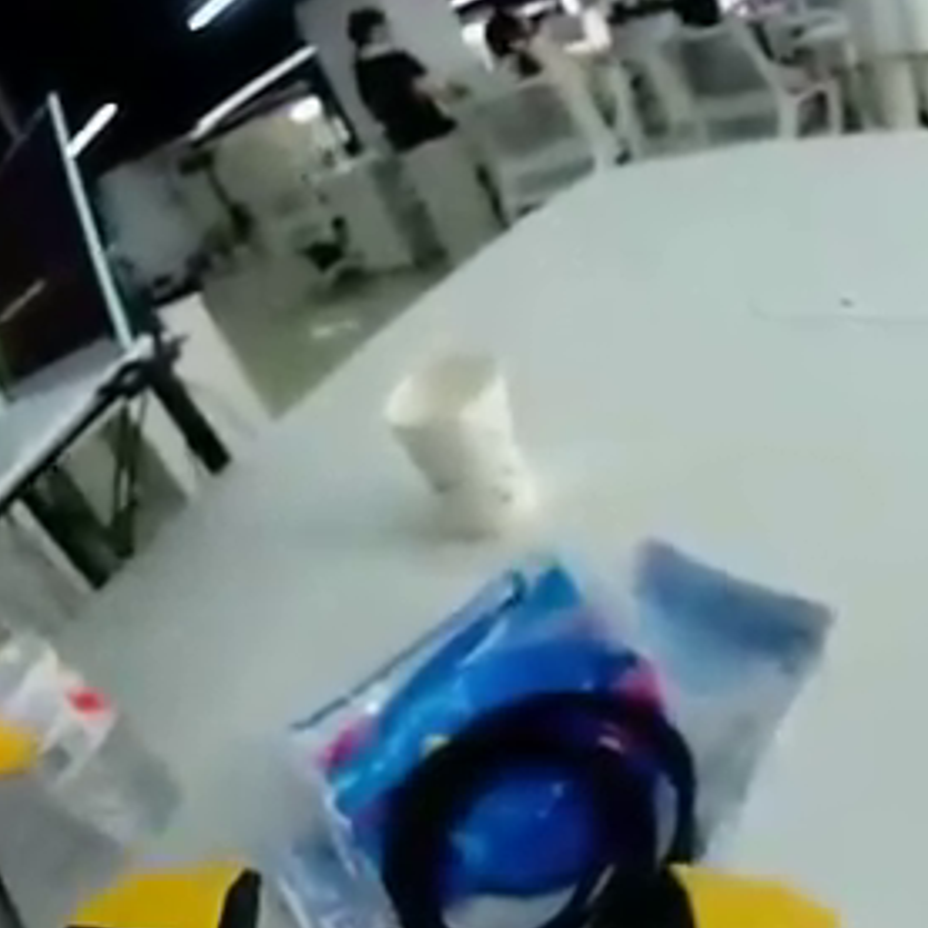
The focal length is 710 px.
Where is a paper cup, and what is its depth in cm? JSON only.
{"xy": [497, 490], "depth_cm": 37.4}
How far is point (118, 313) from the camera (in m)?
0.517
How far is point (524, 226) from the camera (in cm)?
91.2
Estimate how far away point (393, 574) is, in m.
0.402
